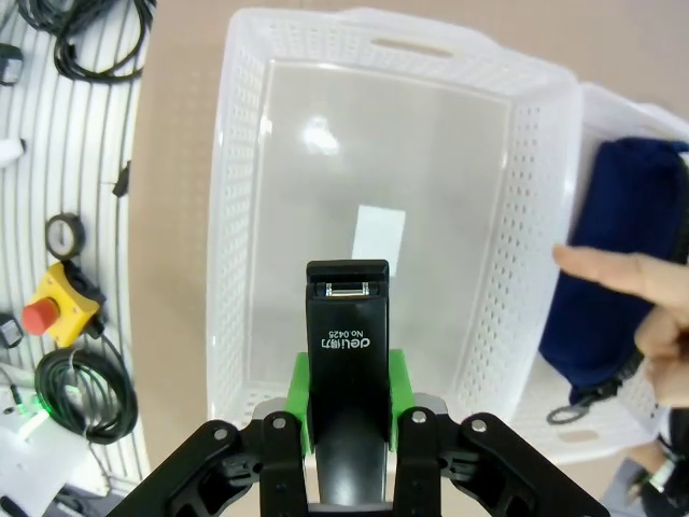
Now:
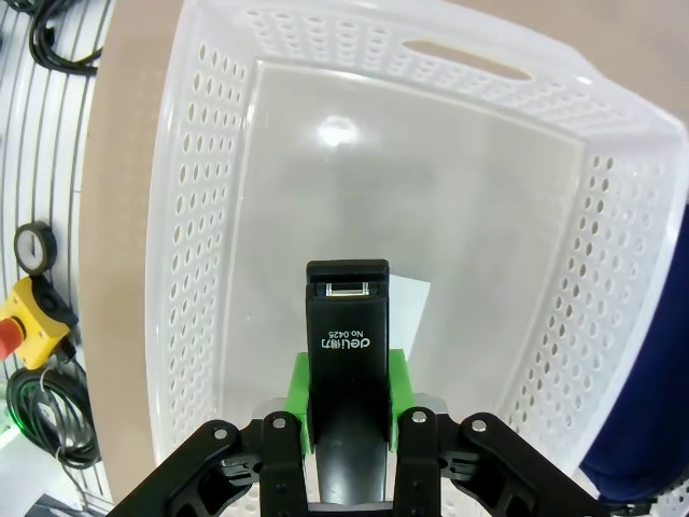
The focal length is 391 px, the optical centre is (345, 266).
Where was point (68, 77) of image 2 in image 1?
[92, 86]
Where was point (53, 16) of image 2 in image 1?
[74, 34]
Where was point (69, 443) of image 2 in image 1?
[95, 422]
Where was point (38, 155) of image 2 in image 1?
[65, 155]
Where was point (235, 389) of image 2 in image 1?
[260, 314]
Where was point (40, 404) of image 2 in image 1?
[67, 386]
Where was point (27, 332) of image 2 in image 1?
[61, 310]
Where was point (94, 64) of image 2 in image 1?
[116, 74]
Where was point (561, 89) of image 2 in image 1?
[478, 61]
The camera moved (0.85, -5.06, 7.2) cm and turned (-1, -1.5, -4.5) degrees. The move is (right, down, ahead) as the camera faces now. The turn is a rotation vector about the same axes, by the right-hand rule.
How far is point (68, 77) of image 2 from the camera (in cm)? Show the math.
Same point in image 1: (92, 86)
Lens distortion: too large to triangulate
Depth by eye ~ 29.6 cm
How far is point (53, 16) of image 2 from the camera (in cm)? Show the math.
Same point in image 1: (74, 34)
Lens distortion: too large to triangulate
Depth by eye ~ 26.8 cm
